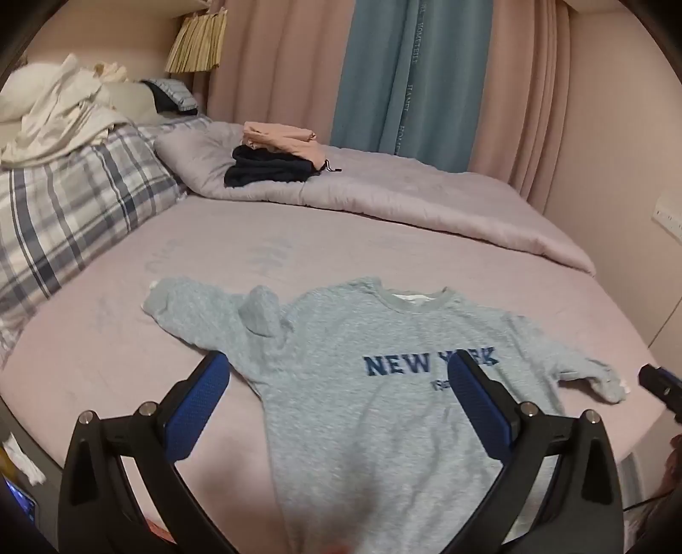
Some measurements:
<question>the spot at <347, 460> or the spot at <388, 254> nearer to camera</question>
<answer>The spot at <347, 460>.</answer>
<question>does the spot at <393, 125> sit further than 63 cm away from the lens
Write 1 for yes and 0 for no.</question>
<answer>1</answer>
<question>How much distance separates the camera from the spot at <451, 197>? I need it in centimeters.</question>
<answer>Around 86.5 cm.</answer>
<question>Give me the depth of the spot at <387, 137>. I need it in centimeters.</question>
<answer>Around 126.6 cm.</answer>
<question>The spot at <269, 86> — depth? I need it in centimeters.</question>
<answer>Around 113.3 cm.</answer>
